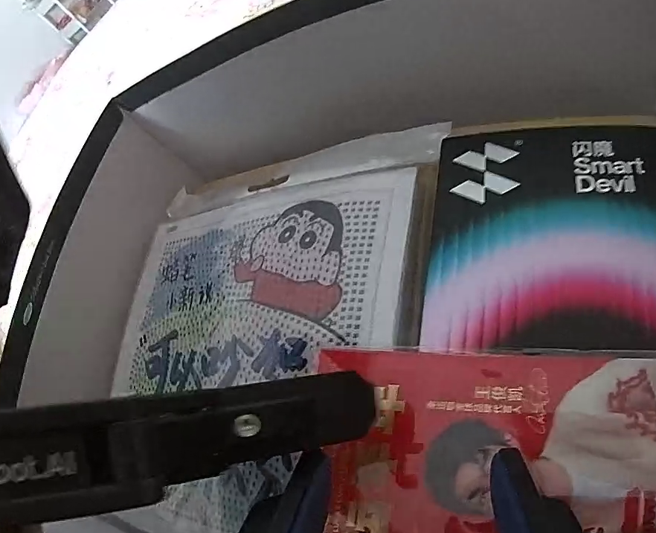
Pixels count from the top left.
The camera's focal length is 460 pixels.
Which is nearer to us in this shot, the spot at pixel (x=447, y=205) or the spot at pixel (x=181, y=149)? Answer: spot at pixel (x=447, y=205)
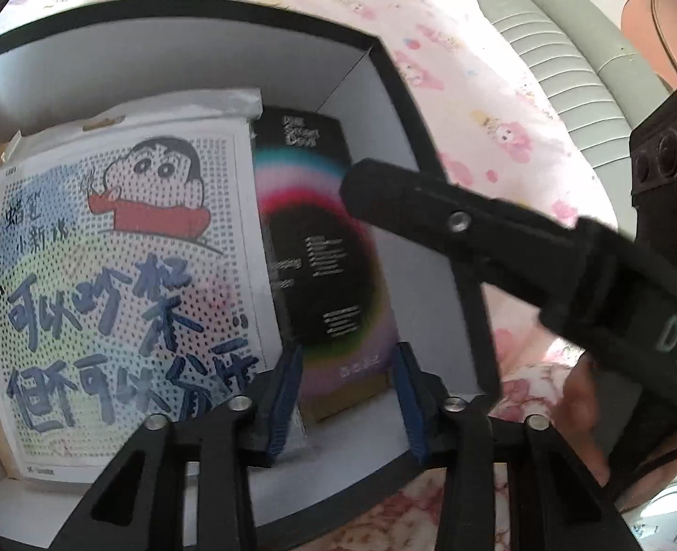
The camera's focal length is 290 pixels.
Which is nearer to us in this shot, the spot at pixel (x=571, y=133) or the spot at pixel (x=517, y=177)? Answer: spot at pixel (x=517, y=177)
